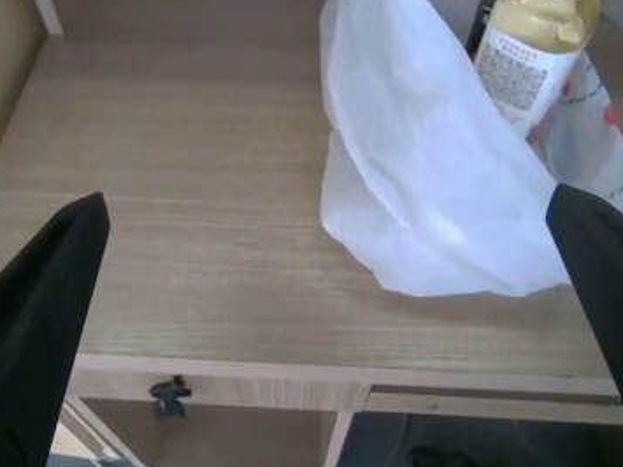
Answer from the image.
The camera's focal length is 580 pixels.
Locate any bag and estimate the distance from the camera (inches). If something is missing from the image, reply N/A.
(430, 171), 14.3in
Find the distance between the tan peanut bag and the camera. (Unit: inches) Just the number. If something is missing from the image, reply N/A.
N/A
